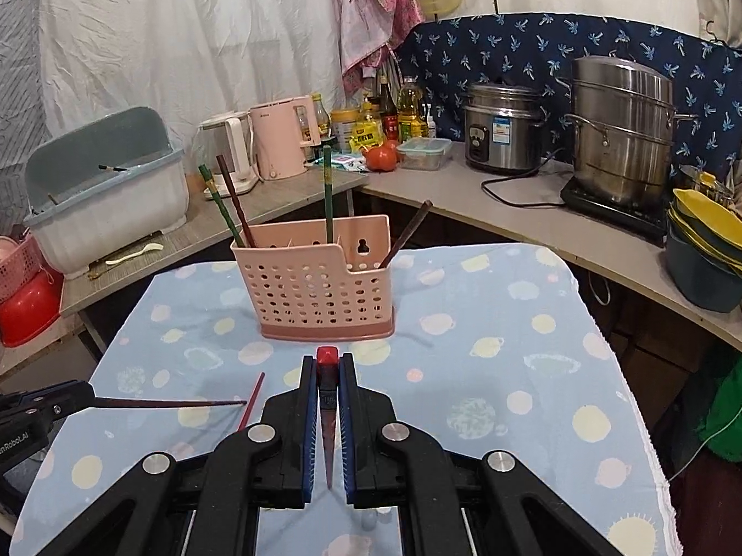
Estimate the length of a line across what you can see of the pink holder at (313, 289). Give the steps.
Physical size: about 18.1 cm
Opposite edges: (246, 287), (389, 275)
Size in pixels = sqrt((389 - 246)^2 + (287 - 275)^2) = 144 px
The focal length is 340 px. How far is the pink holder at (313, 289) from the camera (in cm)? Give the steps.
Distance from the camera = focal length * physical size / size in pixels = 340 * 18.1 / 144 = 42.7 cm
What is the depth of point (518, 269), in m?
0.48
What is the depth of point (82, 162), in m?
0.65
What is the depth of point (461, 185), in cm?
81.8
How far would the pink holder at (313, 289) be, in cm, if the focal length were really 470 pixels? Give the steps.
Distance from the camera = focal length * physical size / size in pixels = 470 * 18.1 / 144 = 59.1 cm
